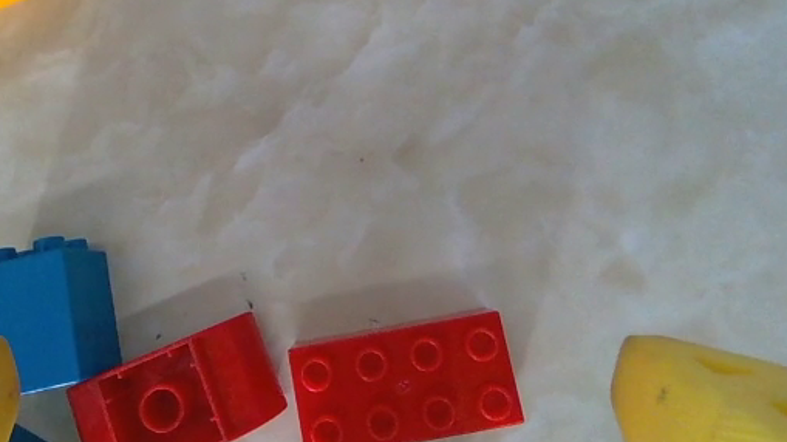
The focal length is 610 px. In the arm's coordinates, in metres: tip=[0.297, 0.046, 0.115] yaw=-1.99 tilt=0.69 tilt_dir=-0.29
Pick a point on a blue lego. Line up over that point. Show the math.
Blue lego: at (42, 308)
Spot straight below the gripper: (347, 321)
Gap right in the picture ~ -0.087 m
Gap up in the picture ~ 0.005 m
Picture right, in the arm's axes = (cos(yaw), sin(yaw)) = (cos(-1.99), sin(-1.99)) = (-0.407, -0.913)
Picture up, in the arm's axes = (-sin(yaw), cos(yaw)) = (0.913, -0.407)
Move = gap right * picture right + gap up * picture up = -0.087 * (-0.407, -0.913) + 0.005 * (0.913, -0.407) = (0.040, 0.077) m
Goal = tip + move = (0.297, 0.046) + (0.040, 0.077) = (0.337, 0.123) m
Distance to move = sqrt(0.040**2 + 0.077**2) = 0.087 m
Lined up to begin with (within 0.02 m)? 0.087 >= 0.02, so no
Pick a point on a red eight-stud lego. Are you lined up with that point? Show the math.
Red eight-stud lego: at (405, 384)
Spot straight below the gripper: (347, 321)
Gap right in the picture ~ 0.018 m
Gap up in the picture ~ -0.016 m
Picture right, in the arm's axes = (cos(yaw), sin(yaw)) = (cos(-1.99), sin(-1.99)) = (-0.407, -0.913)
Picture up, in the arm's axes = (-sin(yaw), cos(yaw)) = (0.913, -0.407)
Move = gap right * picture right + gap up * picture up = 0.018 * (-0.407, -0.913) + (-0.016) * (0.913, -0.407) = (-0.022, -0.010) m
Goal = tip + move = (0.297, 0.046) + (-0.022, -0.010) = (0.275, 0.036) m
Distance to move = sqrt((-0.022)**2 + (-0.010)**2) = 0.024 m
Lined up (within 0.02 m)? 0.024 >= 0.02, so no
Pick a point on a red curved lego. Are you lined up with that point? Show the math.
Red curved lego: at (175, 401)
Spot straight below the gripper: (347, 321)
Gap right in the picture ~ -0.050 m
Gap up in the picture ~ -0.022 m
Picture right, in the arm's axes = (cos(yaw), sin(yaw)) = (cos(-1.99), sin(-1.99)) = (-0.407, -0.913)
Picture up, in the arm's axes = (-sin(yaw), cos(yaw)) = (0.913, -0.407)
Move = gap right * picture right + gap up * picture up = -0.050 * (-0.407, -0.913) + (-0.022) * (0.913, -0.407) = (0.000, 0.055) m
Goal = tip + move = (0.297, 0.046) + (0.000, 0.055) = (0.297, 0.101) m
Distance to move = sqrt(0.000**2 + 0.055**2) = 0.055 m
Lined up (within 0.02 m)? 0.055 >= 0.02, so no
